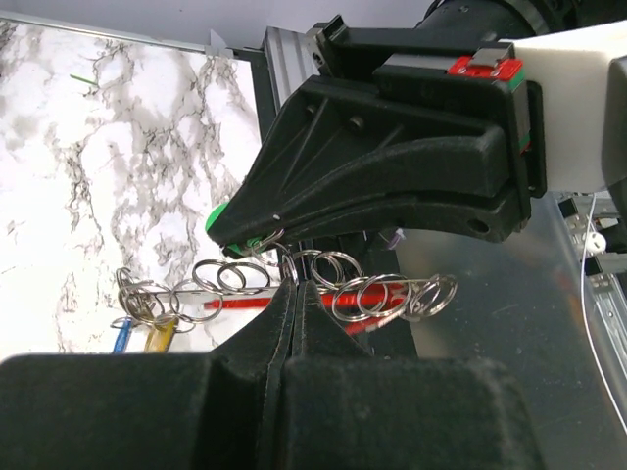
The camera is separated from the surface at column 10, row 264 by 34.4 cm.
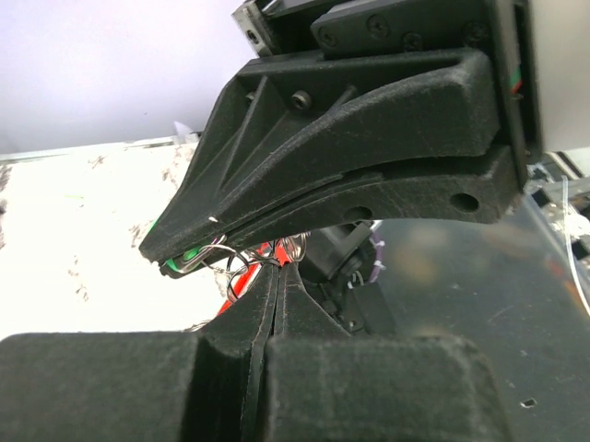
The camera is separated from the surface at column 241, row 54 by 52.1 cm.
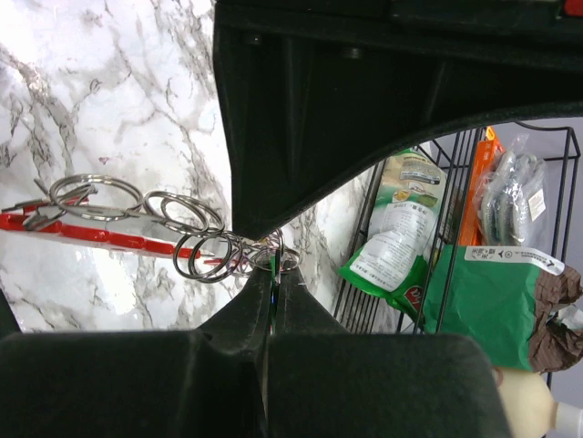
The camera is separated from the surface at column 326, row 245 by 52.9 cm.
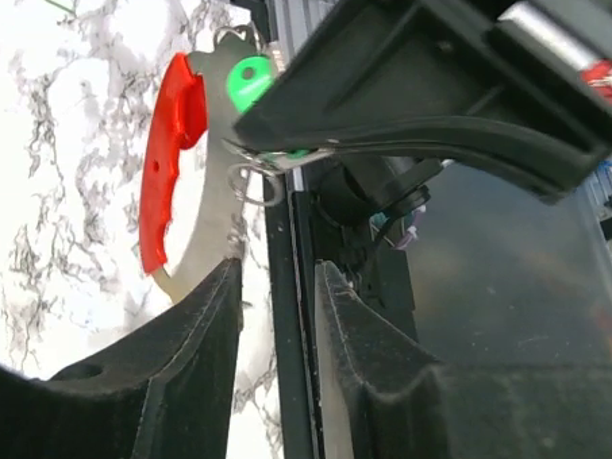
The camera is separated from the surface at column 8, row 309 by 37.8 cm.
